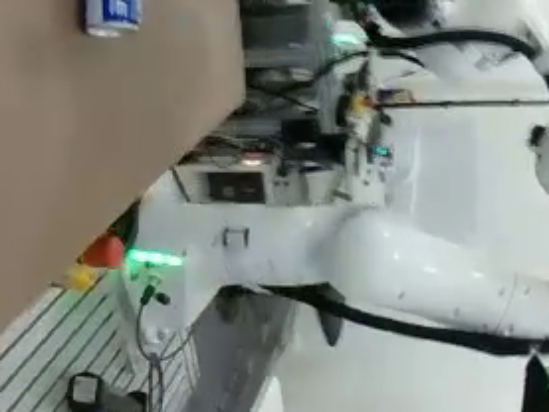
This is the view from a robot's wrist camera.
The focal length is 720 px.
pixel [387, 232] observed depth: 87 centimetres
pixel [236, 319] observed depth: 384 centimetres
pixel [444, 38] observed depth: 93 centimetres
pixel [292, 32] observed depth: 258 centimetres
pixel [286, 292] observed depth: 99 centimetres
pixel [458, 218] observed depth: 291 centimetres
